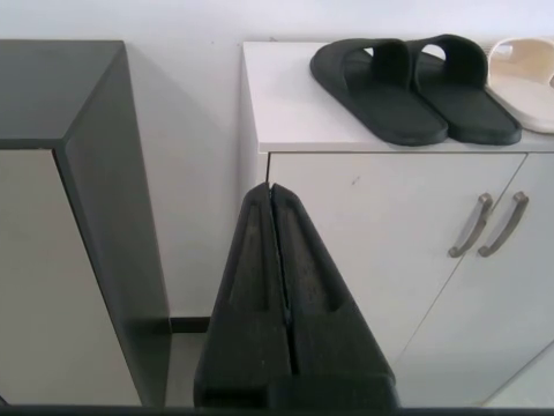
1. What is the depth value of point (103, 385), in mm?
664 millimeters
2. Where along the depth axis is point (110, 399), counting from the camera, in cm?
69.5 centimeters
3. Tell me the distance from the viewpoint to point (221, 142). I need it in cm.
70.0 centimeters
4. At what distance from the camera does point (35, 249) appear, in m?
0.420 meters
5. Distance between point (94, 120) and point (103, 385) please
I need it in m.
0.504 meters
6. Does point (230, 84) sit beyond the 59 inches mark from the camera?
no
